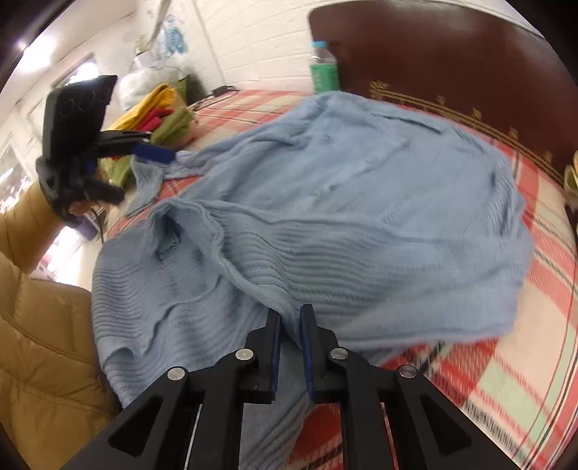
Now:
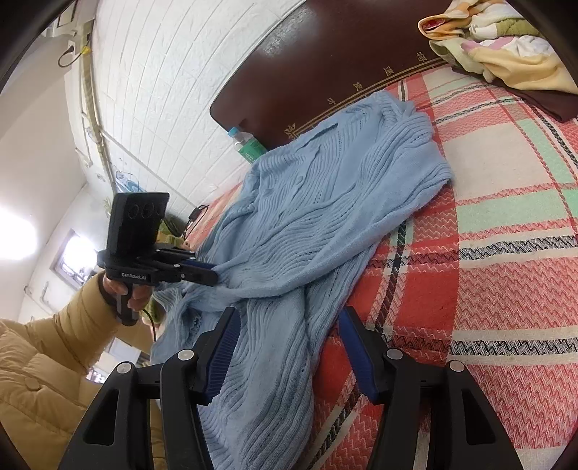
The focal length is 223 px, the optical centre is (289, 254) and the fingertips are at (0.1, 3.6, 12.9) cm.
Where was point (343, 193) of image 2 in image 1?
[419, 239]
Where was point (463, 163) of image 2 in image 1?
[522, 317]
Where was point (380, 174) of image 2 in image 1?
[469, 267]
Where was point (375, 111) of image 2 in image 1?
[487, 166]
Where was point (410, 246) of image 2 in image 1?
[442, 361]
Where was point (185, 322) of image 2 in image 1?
[158, 228]
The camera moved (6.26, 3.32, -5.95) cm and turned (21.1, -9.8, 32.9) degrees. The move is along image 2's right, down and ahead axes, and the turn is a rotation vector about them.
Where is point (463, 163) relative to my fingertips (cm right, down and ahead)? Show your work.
Match in image 1: (522, 317)
Lens distortion: too large to triangulate
Depth by eye ≈ 11.5 cm
Right of the camera ≈ 12.7 cm
Down from the camera ≈ -6.6 cm
Offset = (right, down, depth) - fingertips = (12.7, -6.6, 11.5) - (0.1, 3.6, 12.9) = (12.6, -10.2, -1.4) cm
Between the fingers? no
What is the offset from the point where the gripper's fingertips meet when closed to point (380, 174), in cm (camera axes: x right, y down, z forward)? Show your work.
Match in image 1: (469, 267)
Lens distortion: too large to triangulate
Depth by eye ≈ 14.3 cm
Right of the camera ≈ 6.5 cm
Down from the camera ≈ -5.7 cm
Offset = (right, down, depth) - fingertips = (6.5, -5.7, 14.3) - (0.1, 3.6, 12.9) = (6.4, -9.3, 1.4) cm
Between the fingers? no
